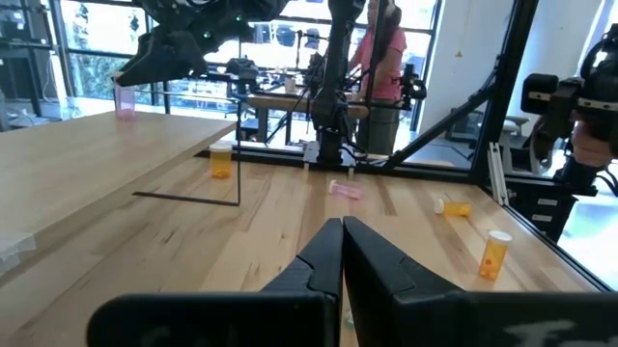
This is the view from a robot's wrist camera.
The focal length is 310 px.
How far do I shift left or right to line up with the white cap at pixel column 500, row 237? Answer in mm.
Right 222 mm.
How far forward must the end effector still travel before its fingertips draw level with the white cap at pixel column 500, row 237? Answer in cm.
About 24.0 cm.
